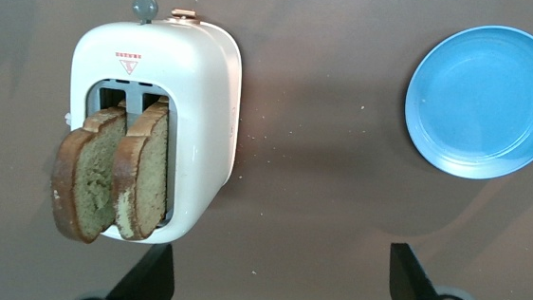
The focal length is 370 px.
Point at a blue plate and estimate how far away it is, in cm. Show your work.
Location: (486, 103)
Edge pixels: (485, 26), (485, 178)
Apparent span = 178 − 26 = 152 px
Real span ≈ 20.0 cm
Depth = focal length × real span / apparent span = 370 × 20.0 / 152 = 48.7 cm
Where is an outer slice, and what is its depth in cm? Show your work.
Location: (139, 159)
Edge pixels: (137, 240), (141, 114)
Apparent span = √((141 − 137)² + (240 − 114)²) = 126 px
Real span ≈ 10.6 cm
Depth = focal length × real span / apparent span = 370 × 10.6 / 126 = 31.1 cm
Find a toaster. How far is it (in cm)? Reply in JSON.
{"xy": [180, 57], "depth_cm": 33.3}
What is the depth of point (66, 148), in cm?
29.1
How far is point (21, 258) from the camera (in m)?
0.586
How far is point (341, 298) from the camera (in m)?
0.572
